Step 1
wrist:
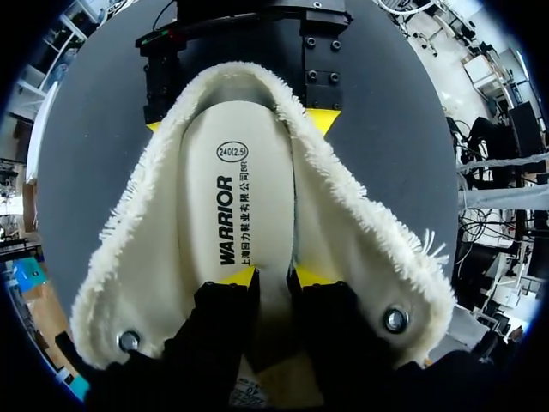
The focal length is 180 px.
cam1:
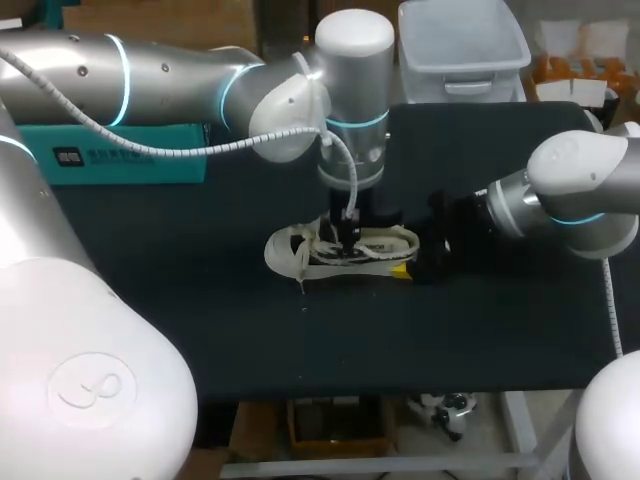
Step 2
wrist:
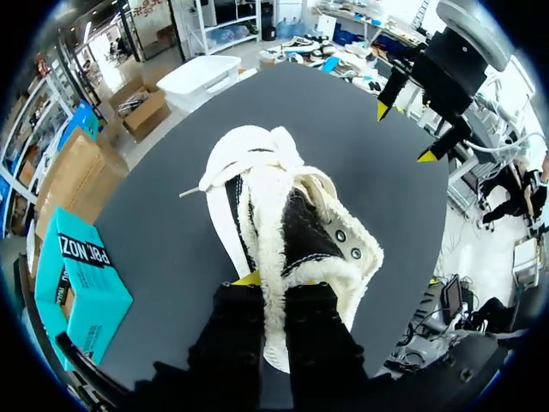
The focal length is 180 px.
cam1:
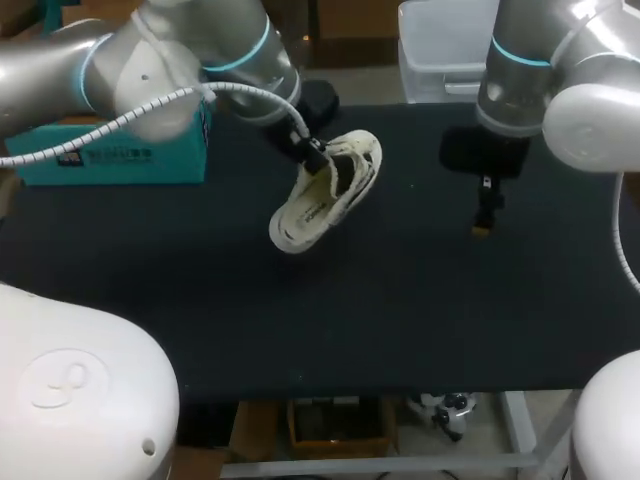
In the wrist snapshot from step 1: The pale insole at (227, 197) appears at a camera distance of 93 mm.
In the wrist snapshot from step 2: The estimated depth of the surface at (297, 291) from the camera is 82 mm.
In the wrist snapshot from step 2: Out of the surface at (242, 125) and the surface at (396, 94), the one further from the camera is the surface at (242, 125).
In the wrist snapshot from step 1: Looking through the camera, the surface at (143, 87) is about 115 mm away.
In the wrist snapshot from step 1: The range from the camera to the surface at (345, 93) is 125 mm.
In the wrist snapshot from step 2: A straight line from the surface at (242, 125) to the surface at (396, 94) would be 326 mm long.
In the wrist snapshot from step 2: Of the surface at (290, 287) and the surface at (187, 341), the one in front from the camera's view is the surface at (290, 287).
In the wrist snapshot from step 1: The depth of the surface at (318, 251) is 94 mm.
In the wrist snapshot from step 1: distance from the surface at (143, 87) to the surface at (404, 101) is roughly 261 mm
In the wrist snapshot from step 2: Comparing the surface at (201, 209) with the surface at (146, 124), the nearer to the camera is the surface at (201, 209).
